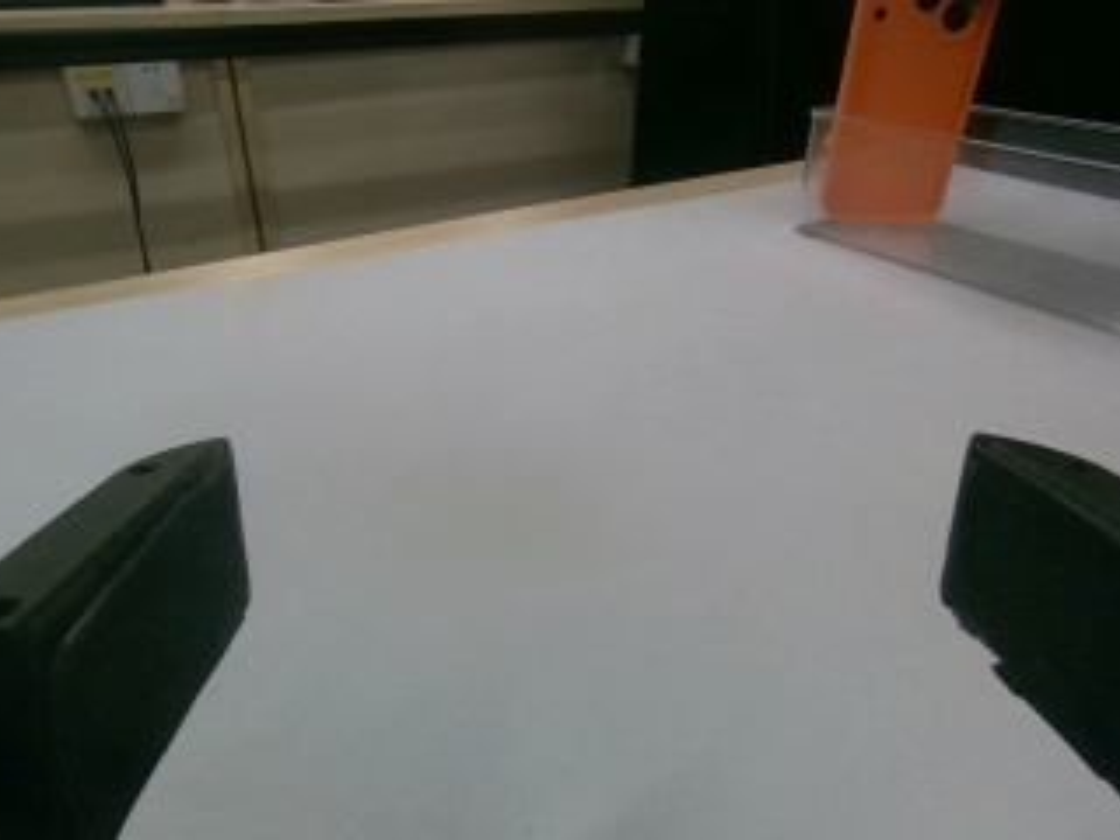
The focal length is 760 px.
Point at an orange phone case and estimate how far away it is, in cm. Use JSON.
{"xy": [918, 43], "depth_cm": 43.4}
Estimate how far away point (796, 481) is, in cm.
25.9
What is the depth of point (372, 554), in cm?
22.6
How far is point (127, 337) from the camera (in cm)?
34.9
